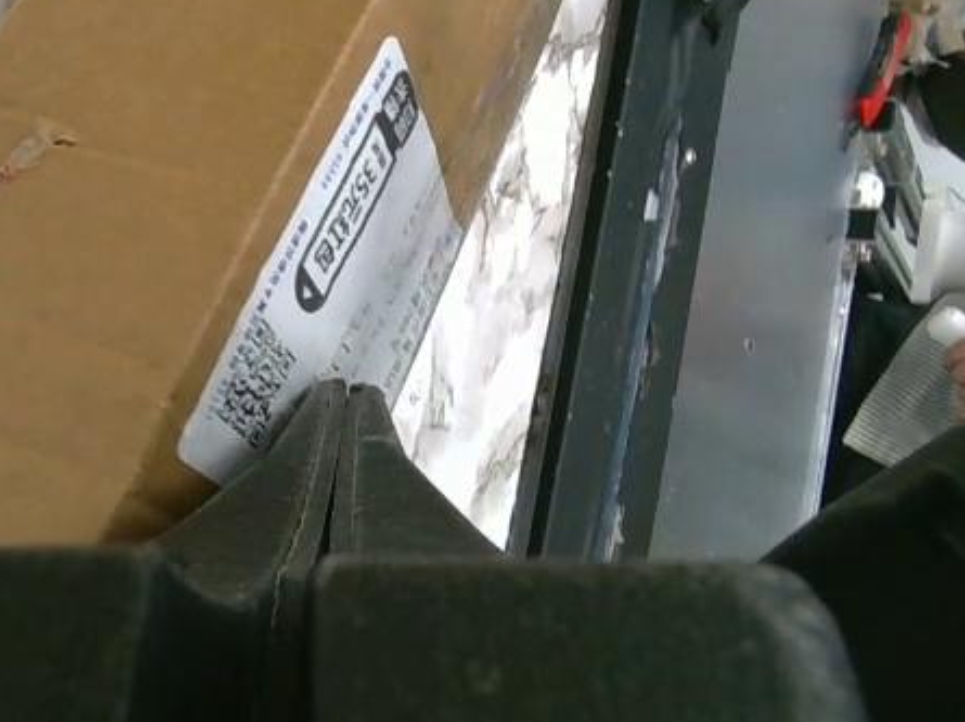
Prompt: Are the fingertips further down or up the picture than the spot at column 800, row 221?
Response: down

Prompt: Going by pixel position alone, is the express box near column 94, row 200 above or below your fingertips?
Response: above

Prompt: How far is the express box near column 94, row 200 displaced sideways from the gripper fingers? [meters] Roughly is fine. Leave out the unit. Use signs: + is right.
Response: -0.04

